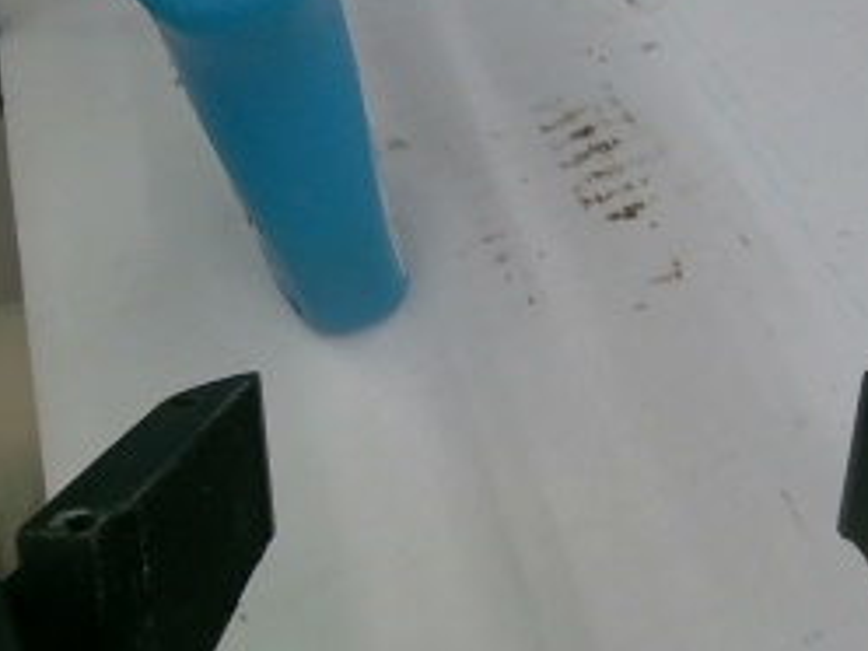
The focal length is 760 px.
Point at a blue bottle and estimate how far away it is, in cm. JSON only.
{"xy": [246, 8], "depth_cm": 16.0}
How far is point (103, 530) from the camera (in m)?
0.066
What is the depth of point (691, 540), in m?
0.248
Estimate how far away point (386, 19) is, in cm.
36.0
